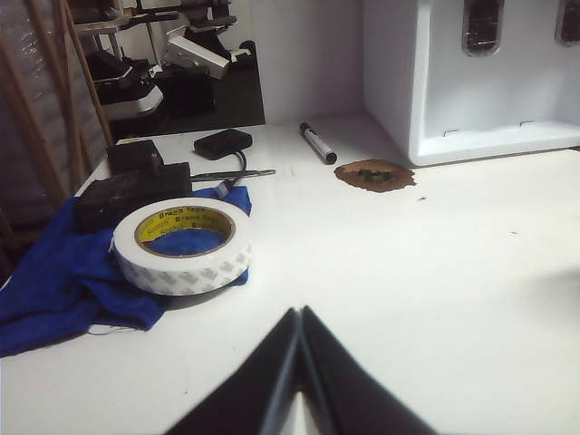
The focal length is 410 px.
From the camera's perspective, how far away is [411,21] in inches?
17.36

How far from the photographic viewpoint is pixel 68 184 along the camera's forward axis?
1.890 meters

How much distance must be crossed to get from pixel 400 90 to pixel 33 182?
71.67 inches

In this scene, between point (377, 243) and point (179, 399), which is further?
point (377, 243)

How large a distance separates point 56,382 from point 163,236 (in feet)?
0.458

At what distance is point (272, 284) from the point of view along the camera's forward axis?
1.145 ft

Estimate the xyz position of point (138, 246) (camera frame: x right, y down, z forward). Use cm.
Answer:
(-12.6, 2.2, 32.5)

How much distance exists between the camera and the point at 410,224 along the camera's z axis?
0.407 m

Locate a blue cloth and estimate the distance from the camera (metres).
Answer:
(55, 289), 0.339 metres

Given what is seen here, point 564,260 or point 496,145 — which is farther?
point 496,145

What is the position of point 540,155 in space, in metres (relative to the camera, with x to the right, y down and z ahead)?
(0.297, -0.078, 0.507)

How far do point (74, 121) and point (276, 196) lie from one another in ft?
6.019

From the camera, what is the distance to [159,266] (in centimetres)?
30.4

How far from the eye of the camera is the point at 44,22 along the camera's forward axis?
178.7 centimetres

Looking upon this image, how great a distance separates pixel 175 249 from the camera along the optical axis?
13.78 inches

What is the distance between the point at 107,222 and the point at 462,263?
0.326m

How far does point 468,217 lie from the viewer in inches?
16.09

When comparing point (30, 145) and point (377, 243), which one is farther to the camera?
point (30, 145)
